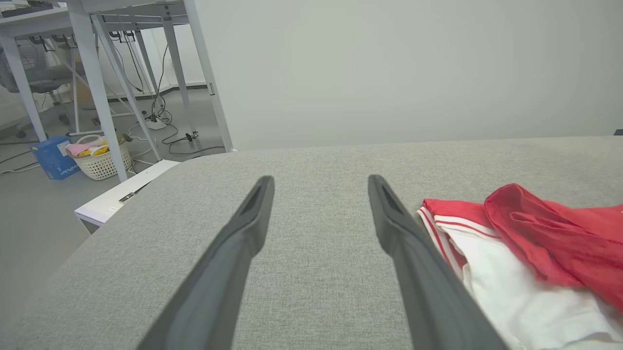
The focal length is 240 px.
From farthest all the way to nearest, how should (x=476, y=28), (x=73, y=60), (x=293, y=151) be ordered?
(x=73, y=60)
(x=476, y=28)
(x=293, y=151)

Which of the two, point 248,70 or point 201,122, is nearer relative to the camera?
point 248,70

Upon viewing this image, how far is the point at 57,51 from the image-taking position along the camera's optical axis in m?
1.897

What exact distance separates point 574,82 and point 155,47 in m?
3.199

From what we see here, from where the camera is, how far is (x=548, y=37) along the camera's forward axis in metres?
0.534

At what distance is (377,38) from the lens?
1.889 feet

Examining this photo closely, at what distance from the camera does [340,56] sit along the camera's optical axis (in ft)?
1.991

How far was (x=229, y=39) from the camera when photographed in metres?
0.614

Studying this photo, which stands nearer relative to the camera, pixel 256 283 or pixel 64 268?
pixel 256 283

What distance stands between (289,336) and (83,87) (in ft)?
9.234

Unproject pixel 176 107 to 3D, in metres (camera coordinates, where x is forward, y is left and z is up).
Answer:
(2.397, 1.378, 0.598)

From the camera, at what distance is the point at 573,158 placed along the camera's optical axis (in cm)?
36.9

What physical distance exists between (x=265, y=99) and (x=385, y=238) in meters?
0.665

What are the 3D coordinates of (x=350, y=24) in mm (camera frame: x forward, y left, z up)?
(567, -91, 340)

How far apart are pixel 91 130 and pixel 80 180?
1017 millimetres

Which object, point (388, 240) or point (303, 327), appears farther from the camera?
point (303, 327)

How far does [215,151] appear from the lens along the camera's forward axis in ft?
4.600

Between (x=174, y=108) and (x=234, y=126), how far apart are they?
6.672ft

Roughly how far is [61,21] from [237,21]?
791mm

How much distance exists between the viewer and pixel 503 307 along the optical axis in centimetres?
17.2

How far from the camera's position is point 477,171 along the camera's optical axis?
1.145ft

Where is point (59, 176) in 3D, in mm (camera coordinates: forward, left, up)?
(1294, 1450, -61)

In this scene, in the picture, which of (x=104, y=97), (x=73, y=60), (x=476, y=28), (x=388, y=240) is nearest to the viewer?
(x=388, y=240)
